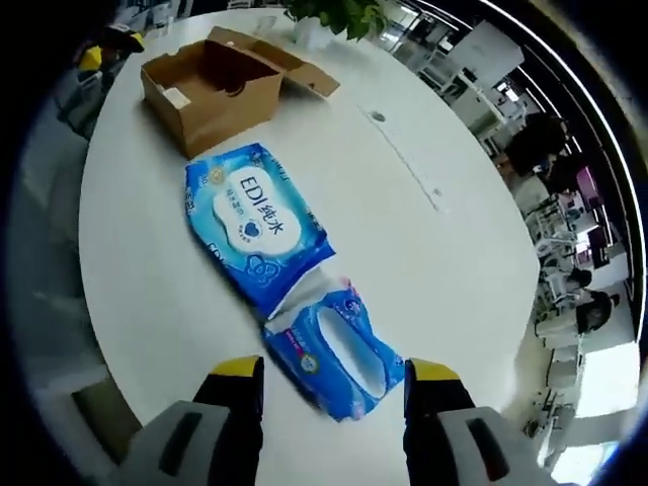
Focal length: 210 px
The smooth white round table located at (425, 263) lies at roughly 12.5 in from the camera.
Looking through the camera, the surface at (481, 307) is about 13.8 in away.
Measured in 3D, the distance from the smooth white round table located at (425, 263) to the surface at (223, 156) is 12.6 in.
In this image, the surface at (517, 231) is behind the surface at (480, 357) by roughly 9.6 in.
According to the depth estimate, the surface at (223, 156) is 7.8 in from the camera.
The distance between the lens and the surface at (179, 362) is 6.4 in.
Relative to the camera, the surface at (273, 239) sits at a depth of 8.1 in.
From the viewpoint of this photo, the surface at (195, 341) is 7.0 in away.
